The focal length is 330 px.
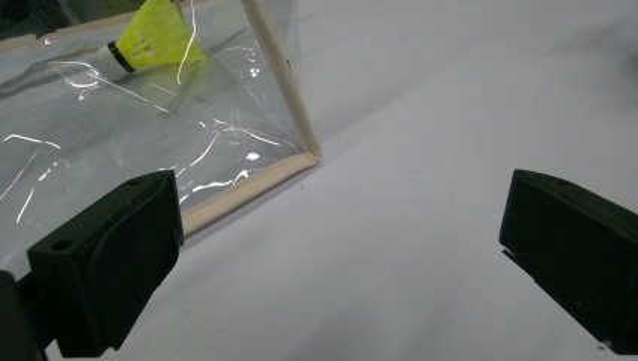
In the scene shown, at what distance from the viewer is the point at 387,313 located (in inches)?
5.46

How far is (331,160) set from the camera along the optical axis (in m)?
0.205

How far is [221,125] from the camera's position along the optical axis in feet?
0.751

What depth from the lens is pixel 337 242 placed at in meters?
0.163

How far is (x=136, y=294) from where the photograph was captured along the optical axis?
70mm

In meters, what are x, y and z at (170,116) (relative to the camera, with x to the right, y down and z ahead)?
(-0.108, -0.047, 0.236)

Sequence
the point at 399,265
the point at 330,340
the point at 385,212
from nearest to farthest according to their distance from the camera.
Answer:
the point at 330,340 → the point at 399,265 → the point at 385,212

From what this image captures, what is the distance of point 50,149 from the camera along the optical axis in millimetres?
212

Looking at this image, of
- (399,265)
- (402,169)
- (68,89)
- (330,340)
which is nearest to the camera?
(330,340)

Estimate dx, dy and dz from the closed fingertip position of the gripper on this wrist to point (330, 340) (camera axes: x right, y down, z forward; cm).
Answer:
(-0.5, 5.7, 1.8)

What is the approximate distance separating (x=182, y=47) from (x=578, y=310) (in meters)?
0.312

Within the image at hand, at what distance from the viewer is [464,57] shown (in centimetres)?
30.3

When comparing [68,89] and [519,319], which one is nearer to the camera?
[519,319]

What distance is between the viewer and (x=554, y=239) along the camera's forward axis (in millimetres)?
75

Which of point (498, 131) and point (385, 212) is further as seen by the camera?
point (498, 131)

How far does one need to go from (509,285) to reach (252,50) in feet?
0.917

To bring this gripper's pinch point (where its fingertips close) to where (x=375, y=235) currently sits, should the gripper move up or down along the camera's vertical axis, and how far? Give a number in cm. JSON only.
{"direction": "down", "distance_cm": 2.0}

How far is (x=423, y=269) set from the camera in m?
0.153

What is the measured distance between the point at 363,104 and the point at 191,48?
0.165 m

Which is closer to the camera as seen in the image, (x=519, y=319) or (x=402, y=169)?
(x=519, y=319)

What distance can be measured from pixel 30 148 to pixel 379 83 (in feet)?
0.832

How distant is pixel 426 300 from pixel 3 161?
0.262 m

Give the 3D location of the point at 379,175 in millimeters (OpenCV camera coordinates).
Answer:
(36, -3, 196)

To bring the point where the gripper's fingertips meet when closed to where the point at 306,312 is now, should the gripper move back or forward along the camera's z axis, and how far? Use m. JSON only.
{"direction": "forward", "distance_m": 0.025}

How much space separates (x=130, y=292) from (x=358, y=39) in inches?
12.49

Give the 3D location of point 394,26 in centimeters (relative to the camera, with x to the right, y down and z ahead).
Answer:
(8.2, -16.7, 35.1)

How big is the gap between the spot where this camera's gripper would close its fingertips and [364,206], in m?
0.068
